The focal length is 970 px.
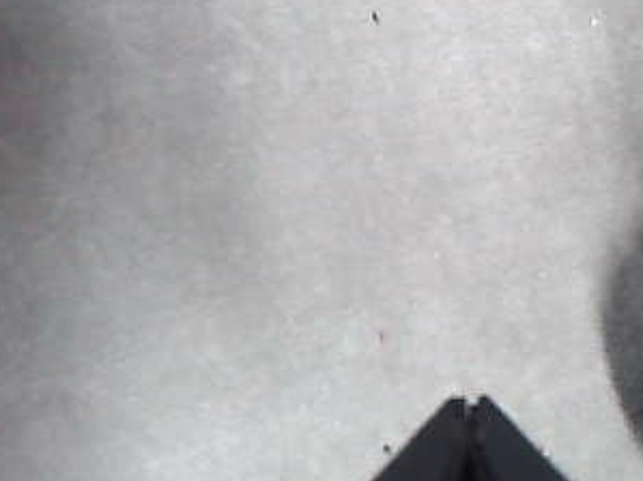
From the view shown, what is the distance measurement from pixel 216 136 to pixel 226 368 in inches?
2.83

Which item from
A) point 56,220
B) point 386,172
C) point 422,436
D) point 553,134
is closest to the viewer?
point 422,436

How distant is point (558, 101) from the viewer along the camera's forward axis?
1.150ft

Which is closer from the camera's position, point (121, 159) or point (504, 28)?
point (121, 159)

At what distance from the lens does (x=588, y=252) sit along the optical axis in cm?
34.3

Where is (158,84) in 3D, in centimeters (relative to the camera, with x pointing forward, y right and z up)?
(30.9, -4.9, 4.8)

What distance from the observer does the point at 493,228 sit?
1.094 feet

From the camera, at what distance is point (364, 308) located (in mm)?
315

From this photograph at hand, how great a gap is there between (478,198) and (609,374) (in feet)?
0.26

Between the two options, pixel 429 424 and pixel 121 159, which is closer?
pixel 429 424

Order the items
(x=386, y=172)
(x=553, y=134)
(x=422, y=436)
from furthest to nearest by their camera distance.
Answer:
1. (x=553, y=134)
2. (x=386, y=172)
3. (x=422, y=436)

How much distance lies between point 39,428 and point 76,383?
15 mm

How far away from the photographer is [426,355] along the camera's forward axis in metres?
0.32

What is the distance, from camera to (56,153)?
297 mm

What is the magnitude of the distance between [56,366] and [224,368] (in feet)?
0.15

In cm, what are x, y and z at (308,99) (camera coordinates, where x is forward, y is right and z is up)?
(32.2, -0.4, 4.6)

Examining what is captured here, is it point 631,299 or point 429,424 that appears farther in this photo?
point 631,299

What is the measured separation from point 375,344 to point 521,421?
0.06 metres

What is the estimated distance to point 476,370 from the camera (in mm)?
322

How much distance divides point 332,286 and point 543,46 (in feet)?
0.41

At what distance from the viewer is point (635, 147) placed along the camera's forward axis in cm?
35.7

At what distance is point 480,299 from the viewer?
32.7 cm

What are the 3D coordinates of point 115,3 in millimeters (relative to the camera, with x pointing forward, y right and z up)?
(310, -62, 72)
